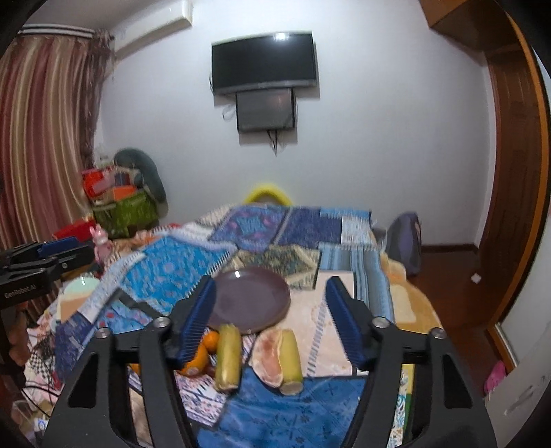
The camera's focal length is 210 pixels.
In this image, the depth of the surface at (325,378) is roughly 9.8 inches.
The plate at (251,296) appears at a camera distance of 17.0 inches.
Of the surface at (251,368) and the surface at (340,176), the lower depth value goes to the surface at (251,368).
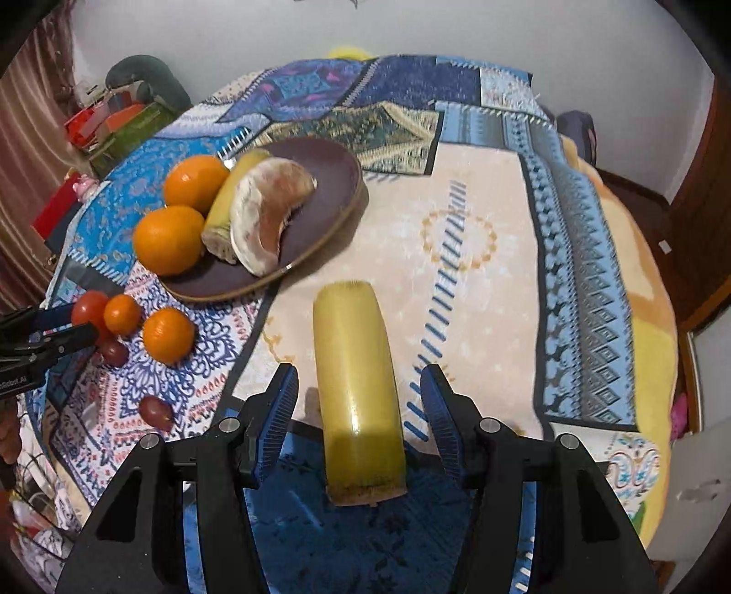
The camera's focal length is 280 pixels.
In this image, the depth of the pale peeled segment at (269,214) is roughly 6.9 inches.
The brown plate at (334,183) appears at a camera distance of 8.2 inches.
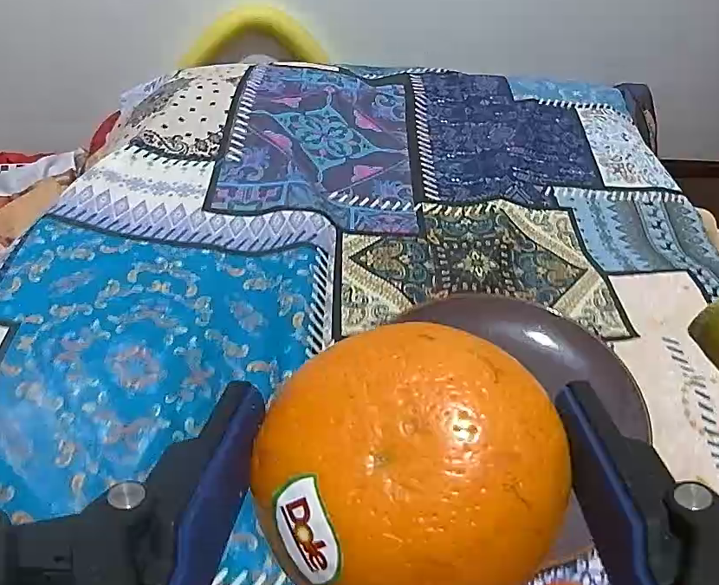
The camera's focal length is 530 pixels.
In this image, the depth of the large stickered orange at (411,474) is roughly 3.3 inches.
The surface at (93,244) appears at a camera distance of 14.8 inches.
